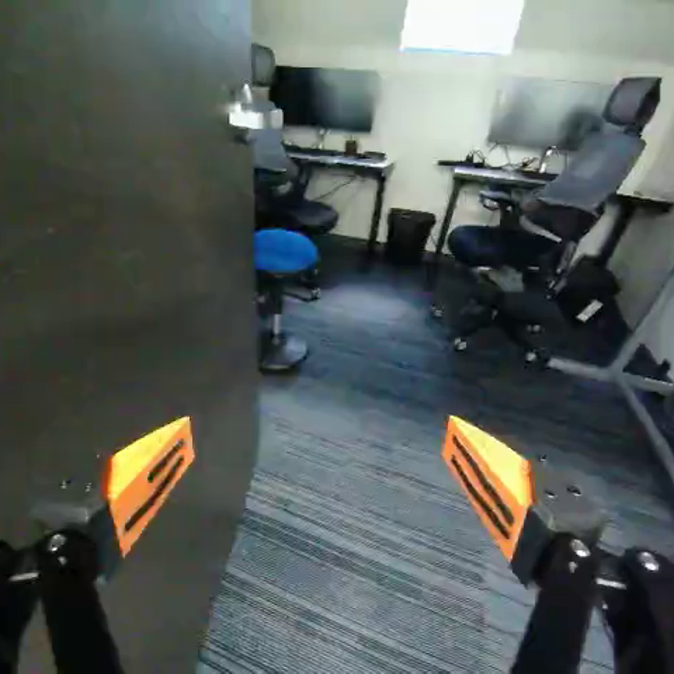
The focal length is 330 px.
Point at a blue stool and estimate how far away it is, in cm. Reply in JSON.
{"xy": [285, 253], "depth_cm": 126.9}
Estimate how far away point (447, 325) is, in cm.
202.0
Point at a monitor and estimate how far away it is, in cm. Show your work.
Pixel: (334, 98)
Edges: (271, 96), (374, 102)
Apparent span = sqrt((374 - 271)^2 + (102 - 96)^2) = 103 px
True span ≈ 77.3 cm
Distance = focal length * true span / apparent span = 330 * 77.3 / 103 = 247.7 cm
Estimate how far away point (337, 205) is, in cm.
297.1
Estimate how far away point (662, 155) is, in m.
2.041
